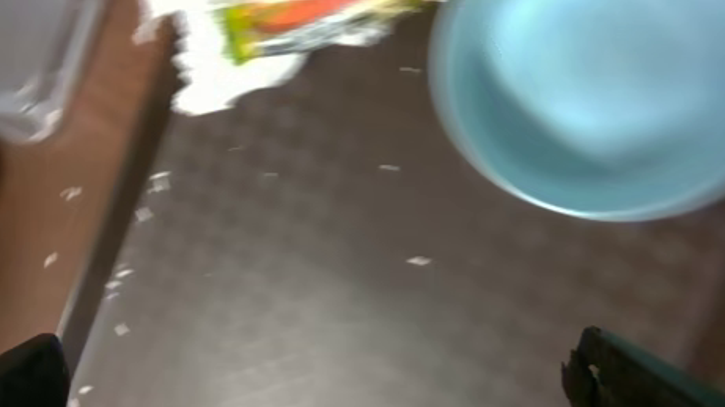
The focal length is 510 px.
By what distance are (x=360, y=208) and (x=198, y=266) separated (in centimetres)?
9.7

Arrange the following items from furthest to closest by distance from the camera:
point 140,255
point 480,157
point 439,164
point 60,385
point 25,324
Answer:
point 25,324
point 140,255
point 439,164
point 480,157
point 60,385

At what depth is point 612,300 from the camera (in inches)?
9.34

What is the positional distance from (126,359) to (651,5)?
0.315 metres

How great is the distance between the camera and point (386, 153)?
10.11 inches

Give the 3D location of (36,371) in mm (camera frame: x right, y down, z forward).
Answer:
(-54, 28, 80)

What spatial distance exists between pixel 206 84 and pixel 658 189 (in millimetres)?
207

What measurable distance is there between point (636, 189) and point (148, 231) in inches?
9.55

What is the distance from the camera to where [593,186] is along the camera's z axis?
22.4 cm

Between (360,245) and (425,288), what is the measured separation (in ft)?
0.123

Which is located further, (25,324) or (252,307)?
(25,324)

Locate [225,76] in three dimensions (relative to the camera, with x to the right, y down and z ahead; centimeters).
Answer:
(-6.9, -6.4, 24.9)

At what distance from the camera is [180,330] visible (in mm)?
279

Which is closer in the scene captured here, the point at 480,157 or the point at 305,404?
the point at 480,157

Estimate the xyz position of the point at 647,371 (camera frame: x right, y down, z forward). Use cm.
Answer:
(4.1, 2.5, 8.0)

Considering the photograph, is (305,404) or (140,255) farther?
(140,255)

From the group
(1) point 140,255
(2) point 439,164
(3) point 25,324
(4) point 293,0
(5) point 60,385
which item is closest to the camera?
(5) point 60,385

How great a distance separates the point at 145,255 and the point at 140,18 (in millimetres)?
140

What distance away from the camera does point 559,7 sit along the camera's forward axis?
232mm

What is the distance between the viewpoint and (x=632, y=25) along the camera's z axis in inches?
8.91

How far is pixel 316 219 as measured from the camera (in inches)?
10.38

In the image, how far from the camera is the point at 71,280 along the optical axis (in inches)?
11.71

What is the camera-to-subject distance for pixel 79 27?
29.2 centimetres
